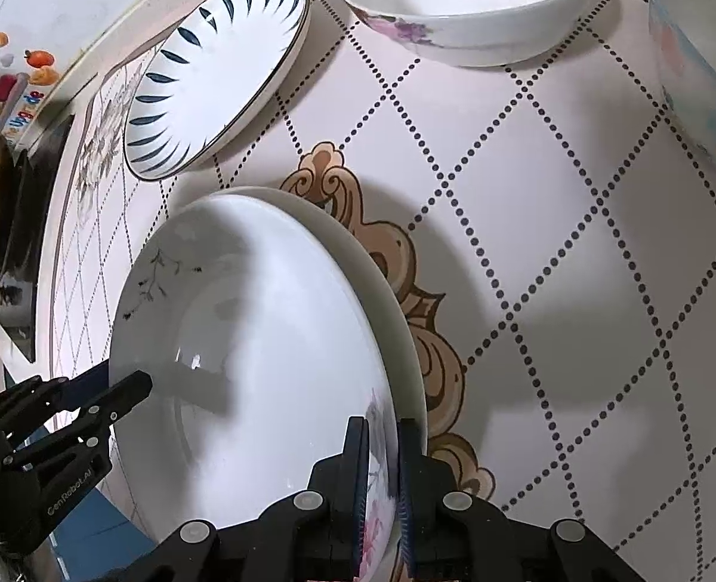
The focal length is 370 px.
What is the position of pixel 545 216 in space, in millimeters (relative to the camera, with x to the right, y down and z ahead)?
(75, -32, 134)

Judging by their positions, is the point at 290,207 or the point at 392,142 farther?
the point at 392,142

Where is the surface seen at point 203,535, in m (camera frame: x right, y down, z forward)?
(-0.033, 0.049, 0.058)

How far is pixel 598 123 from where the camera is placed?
0.410 ft

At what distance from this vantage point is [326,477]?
8.2 cm

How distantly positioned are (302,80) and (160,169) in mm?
111

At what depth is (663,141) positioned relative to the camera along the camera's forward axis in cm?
11.1

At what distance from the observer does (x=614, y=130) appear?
12.2cm

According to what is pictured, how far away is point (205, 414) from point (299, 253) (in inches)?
4.50

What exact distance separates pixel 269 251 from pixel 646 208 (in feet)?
0.54

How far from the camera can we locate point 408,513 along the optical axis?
0.220ft

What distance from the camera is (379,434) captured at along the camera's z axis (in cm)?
10.2

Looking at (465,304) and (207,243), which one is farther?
(207,243)

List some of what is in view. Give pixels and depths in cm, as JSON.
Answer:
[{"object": "plate", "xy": [263, 358], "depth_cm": 17.1}]

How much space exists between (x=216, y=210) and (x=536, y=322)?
14.3cm

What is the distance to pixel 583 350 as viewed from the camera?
12.3 centimetres

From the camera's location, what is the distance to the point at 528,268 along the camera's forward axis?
5.35 inches

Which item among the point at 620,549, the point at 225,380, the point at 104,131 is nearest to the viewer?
the point at 620,549
